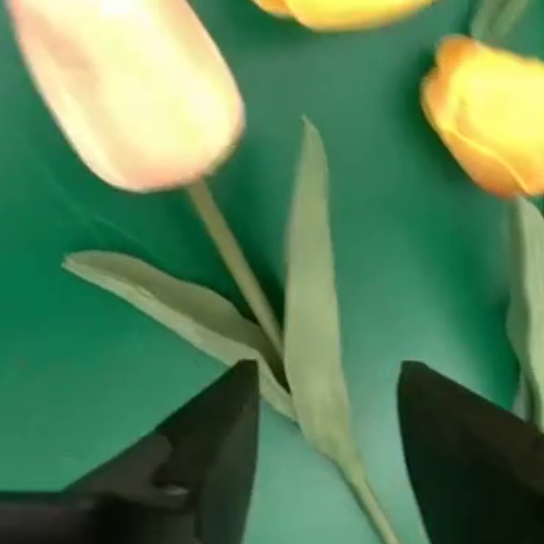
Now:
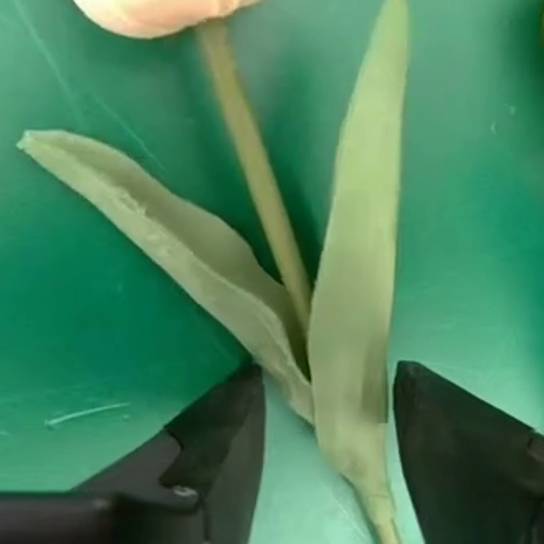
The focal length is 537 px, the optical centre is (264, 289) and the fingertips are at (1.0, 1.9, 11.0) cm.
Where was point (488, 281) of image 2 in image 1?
[414, 279]
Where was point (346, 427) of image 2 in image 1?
[322, 421]
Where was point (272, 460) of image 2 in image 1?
[267, 447]
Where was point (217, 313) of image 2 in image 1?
[215, 355]
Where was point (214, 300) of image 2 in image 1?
[213, 348]
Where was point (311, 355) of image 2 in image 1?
[288, 376]
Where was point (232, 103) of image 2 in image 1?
[211, 219]
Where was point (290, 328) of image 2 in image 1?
[270, 359]
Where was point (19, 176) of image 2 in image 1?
[62, 283]
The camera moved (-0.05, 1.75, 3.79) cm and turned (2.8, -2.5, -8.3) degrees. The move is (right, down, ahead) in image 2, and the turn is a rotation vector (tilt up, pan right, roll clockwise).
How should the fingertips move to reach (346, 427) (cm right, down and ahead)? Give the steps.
In image 1: (322, 421)
Lens distortion: small
Corrected for the turn = (322, 421) rotated by (-2.8, 2.5, 8.3) degrees = (325, 459)
Disparity in y = 459 - 427 = 32 px
Pixels from centre = 459 - 289 = 170 px
Depth = (focal length * move down - pixels from centre * move ahead) / disparity = (537 * 1.75 - 170 * 3.79) / 32 = (939.75 - 644.3) / 32 = 295.45 / 32 = 9.2 cm
Right of the camera = (x - centre x) * depth / focal length = (346 - 264) * 9.2 / 537 = 1.4 cm
Down from the camera = (y - centre y) * depth / focal length = (427 - 289) * 9.2 / 537 = 2.4 cm
From the fingertips = (right, down, depth) - fingertips = (1.4, 2.4, 9.2) - (1.0, 1.9, 11.0) = (0.4, 0.5, -1.8) cm
Is that point where the fingertips would close? yes
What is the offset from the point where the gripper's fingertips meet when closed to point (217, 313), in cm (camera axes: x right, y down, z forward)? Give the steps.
In image 1: (215, 355)
Lens distortion: small
Corrected for the turn = (215, 355) rotated by (-2.8, 2.5, 8.3) degrees = (227, 375)
Disparity in y = 375 - 313 = 62 px
Pixels from centre = 375 - 289 = 86 px
Depth = (focal length * move down - pixels from centre * move ahead) / disparity = (537 * 1.75 - 86 * 3.79) / 62 = (939.75 - 325.94) / 62 = 613.81 / 62 = 9.9 cm
Right of the camera = (x - centre x) * depth / focal length = (217 - 264) * 9.9 / 537 = -0.9 cm
Down from the camera = (y - centre y) * depth / focal length = (313 - 289) * 9.9 / 537 = 0.4 cm
From the fingertips = (right, down, depth) - fingertips = (-0.9, 0.4, 9.9) - (1.0, 1.9, 11.0) = (-1.9, -1.5, -1.1) cm
Is that point where the fingertips would close? maybe
